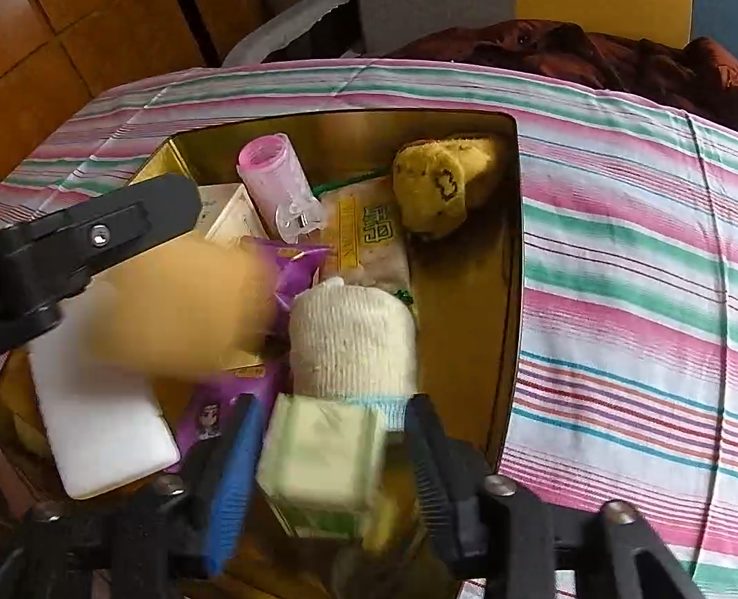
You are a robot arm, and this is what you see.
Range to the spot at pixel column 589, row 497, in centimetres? 15.4 cm
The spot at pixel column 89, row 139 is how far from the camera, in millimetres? 518 mm
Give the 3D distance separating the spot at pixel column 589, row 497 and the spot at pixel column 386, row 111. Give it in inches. 9.8 in
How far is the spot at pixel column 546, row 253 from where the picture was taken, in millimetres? 235 mm
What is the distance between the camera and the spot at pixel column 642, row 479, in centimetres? 15.1 cm
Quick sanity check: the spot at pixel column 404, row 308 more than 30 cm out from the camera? No
